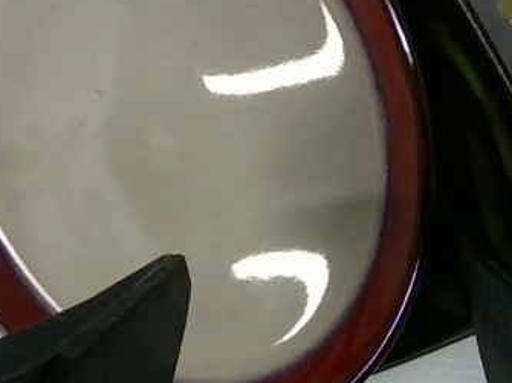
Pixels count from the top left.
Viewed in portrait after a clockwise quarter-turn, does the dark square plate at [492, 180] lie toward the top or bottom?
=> bottom
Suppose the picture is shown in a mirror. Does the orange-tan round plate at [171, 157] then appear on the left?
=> no
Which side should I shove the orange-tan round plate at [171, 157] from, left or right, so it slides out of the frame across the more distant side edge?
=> left
